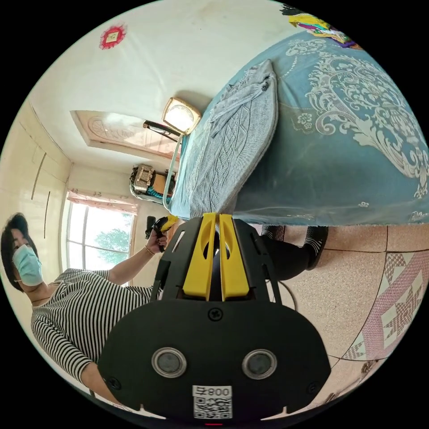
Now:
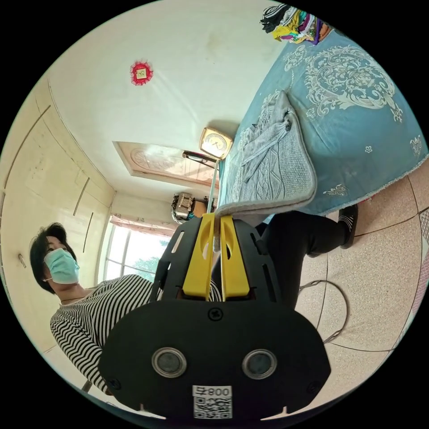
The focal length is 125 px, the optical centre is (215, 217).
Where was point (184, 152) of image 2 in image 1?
[146, 122]
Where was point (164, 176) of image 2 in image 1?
[123, 146]
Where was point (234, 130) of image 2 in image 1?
[205, 105]
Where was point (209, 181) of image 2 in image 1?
[171, 154]
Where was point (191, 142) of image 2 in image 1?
[154, 112]
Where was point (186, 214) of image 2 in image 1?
[145, 189]
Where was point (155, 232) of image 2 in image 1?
[113, 207]
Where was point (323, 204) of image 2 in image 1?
[285, 220]
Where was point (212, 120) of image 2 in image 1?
[181, 90]
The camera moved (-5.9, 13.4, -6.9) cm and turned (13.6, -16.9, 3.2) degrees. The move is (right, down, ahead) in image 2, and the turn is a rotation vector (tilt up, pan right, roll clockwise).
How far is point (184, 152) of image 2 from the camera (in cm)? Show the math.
In image 1: (146, 122)
Lens distortion: too large to triangulate
Depth ≈ 157.8 cm
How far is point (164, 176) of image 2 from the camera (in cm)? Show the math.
In image 1: (123, 146)
Lens distortion: too large to triangulate
Depth ≈ 235.3 cm
